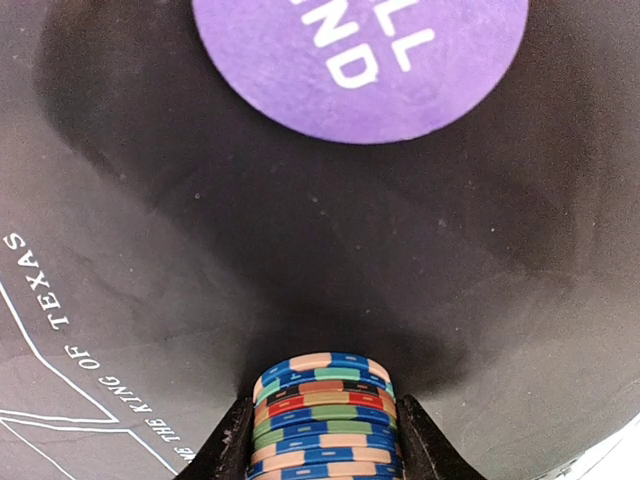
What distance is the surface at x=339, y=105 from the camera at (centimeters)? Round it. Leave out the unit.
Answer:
5
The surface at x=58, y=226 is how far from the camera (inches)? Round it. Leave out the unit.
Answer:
2
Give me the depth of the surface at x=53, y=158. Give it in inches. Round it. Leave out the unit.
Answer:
2
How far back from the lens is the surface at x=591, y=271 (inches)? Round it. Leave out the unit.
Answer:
3
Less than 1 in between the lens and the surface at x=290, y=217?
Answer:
No
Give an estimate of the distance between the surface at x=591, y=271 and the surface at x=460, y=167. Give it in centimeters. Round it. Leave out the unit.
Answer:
6
